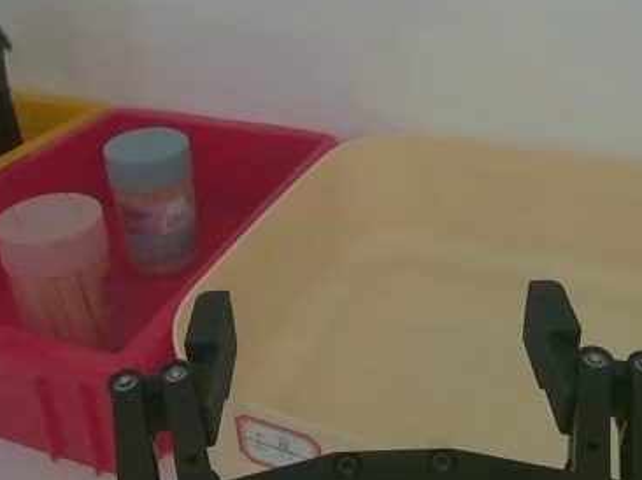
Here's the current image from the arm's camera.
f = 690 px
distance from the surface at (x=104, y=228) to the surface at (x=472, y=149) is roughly 21.5 cm
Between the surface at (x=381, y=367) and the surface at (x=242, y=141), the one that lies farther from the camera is the surface at (x=242, y=141).
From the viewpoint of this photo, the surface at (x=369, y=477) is 11.8 cm away.
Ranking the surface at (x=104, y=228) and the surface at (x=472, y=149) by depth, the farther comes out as the surface at (x=472, y=149).
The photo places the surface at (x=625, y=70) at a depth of 37.2 cm.
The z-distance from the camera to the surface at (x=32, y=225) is 32.7 cm.
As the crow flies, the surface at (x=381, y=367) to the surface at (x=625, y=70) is 21.2 cm.
